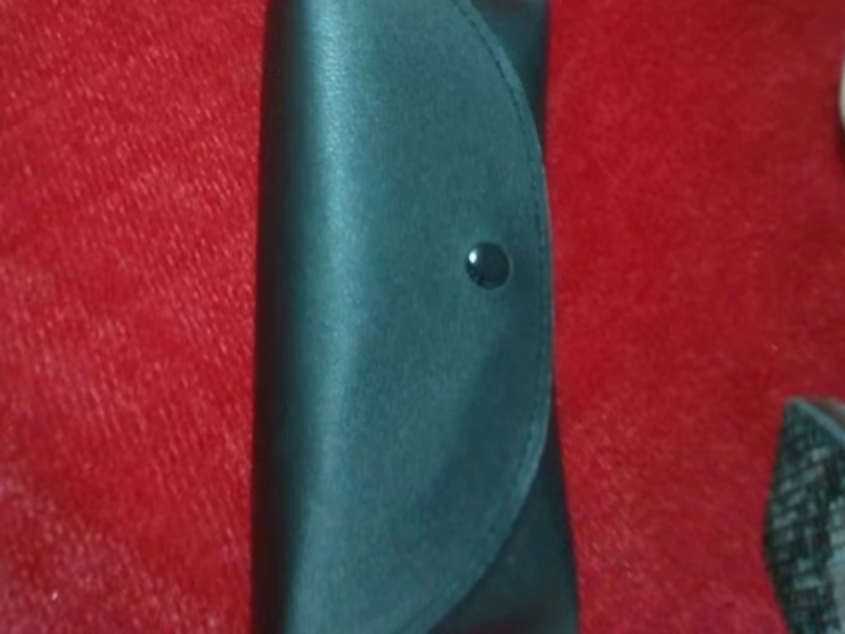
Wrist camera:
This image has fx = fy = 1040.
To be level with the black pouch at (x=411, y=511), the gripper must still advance 2.8 inches.
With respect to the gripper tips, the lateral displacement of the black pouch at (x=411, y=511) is 0.4 inches to the right.
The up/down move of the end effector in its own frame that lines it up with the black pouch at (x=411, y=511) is 2.3 inches down.
